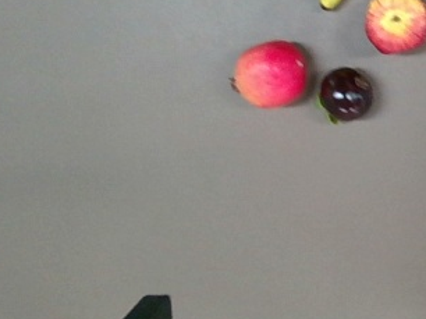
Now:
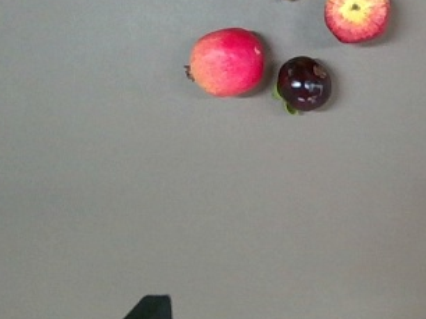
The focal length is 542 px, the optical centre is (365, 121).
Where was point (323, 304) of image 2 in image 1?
[368, 307]
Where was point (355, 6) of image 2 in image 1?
[396, 18]
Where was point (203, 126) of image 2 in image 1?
[249, 135]
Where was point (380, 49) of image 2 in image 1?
[421, 58]
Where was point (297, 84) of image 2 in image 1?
[339, 95]
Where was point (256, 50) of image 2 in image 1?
[299, 63]
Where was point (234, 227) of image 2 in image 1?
[281, 233]
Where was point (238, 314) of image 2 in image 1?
[286, 316]
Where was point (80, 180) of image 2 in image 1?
[133, 188]
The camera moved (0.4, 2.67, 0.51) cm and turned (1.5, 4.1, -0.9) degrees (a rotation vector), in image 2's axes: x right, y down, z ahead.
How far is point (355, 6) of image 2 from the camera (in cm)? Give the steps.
In image 1: (396, 18)
Lens distortion: small
Corrected for the turn = (396, 18) rotated by (-1.5, -4.1, 0.9) degrees = (359, 33)
Shift in y = 33 - 6 = 27 px
Pixels from centre = 33 - 121 = -88 px
Depth = (focal length × move down - pixels from centre × move ahead) / shift = (542 × 2.67 - (-88) × 0.51) / 27 = (1447.14 - (-44.88)) / 27 = 1492.02 / 27 = 55.3 cm
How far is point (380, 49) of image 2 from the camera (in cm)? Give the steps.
In image 1: (421, 58)
Lens distortion: small
Corrected for the turn = (421, 58) rotated by (-1.5, -4.1, 0.9) degrees = (383, 73)
Shift in y = 73 - 49 = 24 px
Pixels from centre = 73 - 121 = -48 px
Depth = (focal length × move down - pixels from centre × move ahead) / shift = (542 × 2.67 - (-48) × 0.51) / 24 = (1447.14 - (-24.48)) / 24 = 1471.62 / 24 = 61.3 cm
